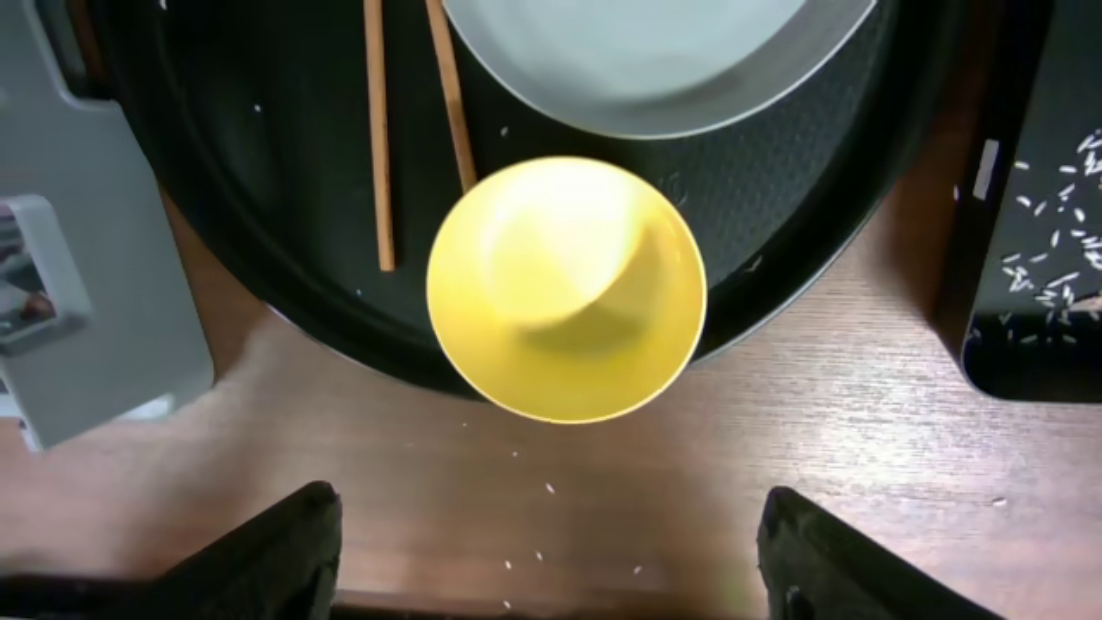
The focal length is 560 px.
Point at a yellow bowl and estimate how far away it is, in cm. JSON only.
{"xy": [567, 286], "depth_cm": 28.2}
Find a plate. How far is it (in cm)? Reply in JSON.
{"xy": [655, 61], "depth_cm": 24.0}
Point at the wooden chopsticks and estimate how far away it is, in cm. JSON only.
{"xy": [376, 138], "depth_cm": 26.5}
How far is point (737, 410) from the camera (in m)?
0.302
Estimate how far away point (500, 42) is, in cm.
23.9
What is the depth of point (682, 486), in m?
0.325
